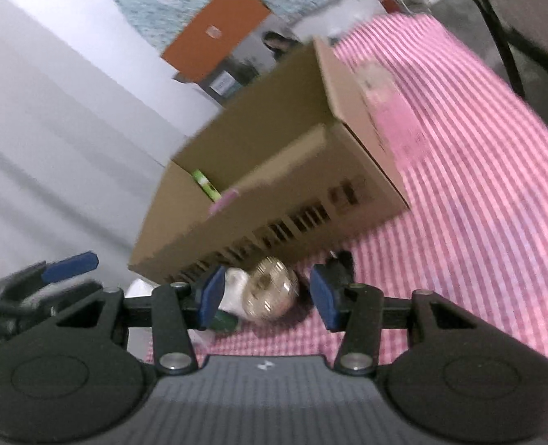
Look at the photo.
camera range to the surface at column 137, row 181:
150.7 cm
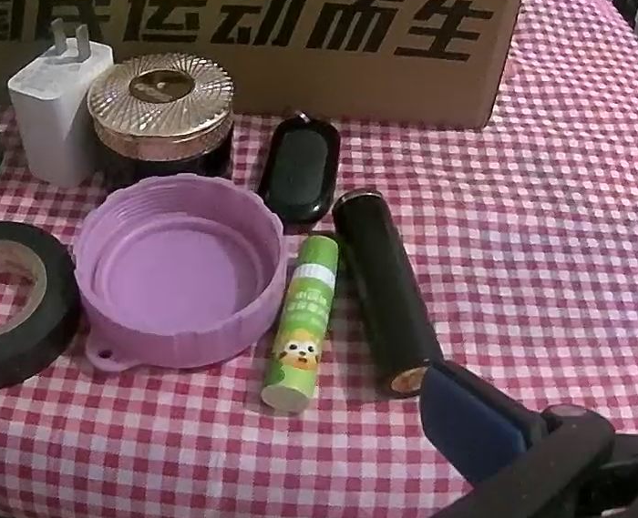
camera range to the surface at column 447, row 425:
12.3 cm
